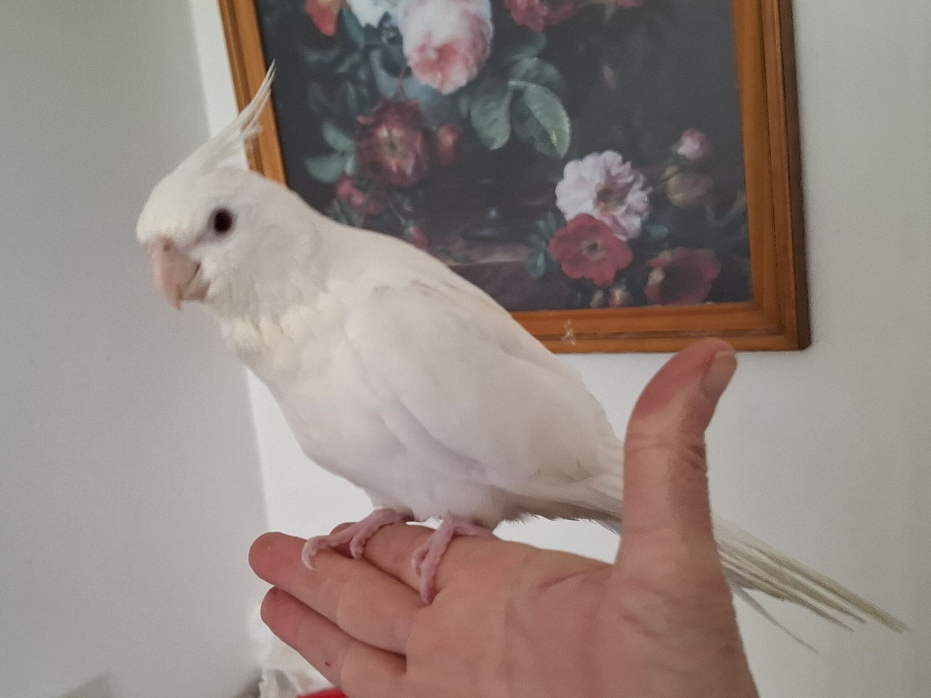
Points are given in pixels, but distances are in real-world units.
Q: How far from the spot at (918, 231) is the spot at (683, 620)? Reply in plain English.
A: Best guess: 8.8 inches.
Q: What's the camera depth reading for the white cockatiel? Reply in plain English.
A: Somewhere near 11.1 inches.
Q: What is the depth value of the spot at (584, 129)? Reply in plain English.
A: Looks like 15.5 inches.
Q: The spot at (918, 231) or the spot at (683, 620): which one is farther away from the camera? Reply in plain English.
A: My answer is the spot at (918, 231).
